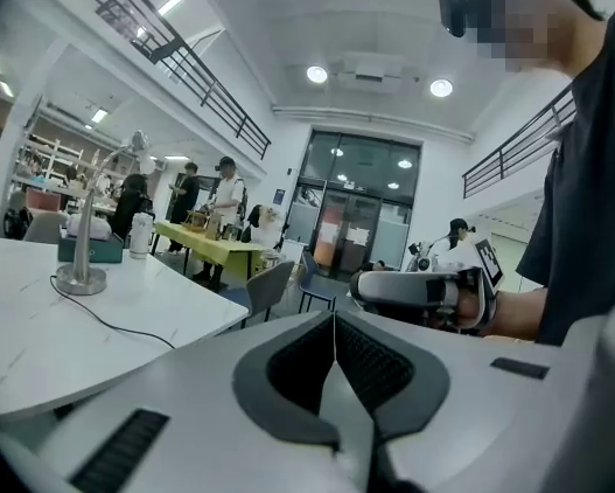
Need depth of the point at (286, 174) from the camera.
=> 4.90 metres
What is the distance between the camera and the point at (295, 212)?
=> 5.06 metres
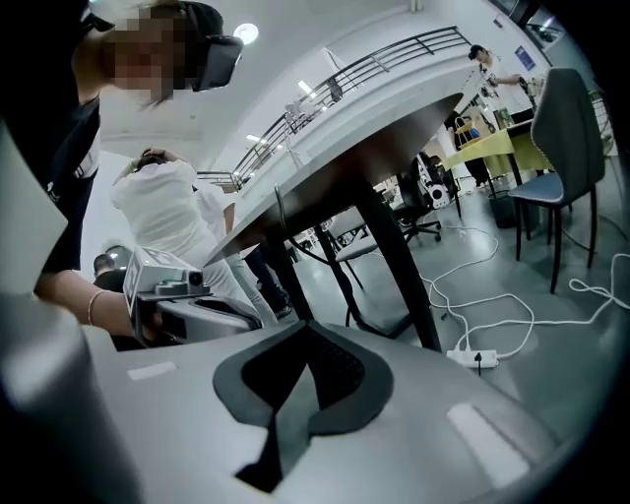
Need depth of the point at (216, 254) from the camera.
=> 0.34 metres
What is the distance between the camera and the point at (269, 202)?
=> 0.22 metres
